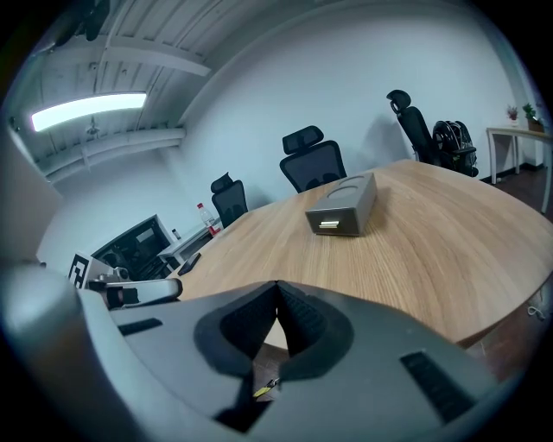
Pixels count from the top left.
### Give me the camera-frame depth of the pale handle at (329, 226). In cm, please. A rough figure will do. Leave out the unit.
26

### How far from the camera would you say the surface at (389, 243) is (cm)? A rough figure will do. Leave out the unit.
18

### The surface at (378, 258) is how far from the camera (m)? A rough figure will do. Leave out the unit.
0.17

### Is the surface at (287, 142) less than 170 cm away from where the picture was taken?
yes

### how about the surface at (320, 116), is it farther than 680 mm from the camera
yes

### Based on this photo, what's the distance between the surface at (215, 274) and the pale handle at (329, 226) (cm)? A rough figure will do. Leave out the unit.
35

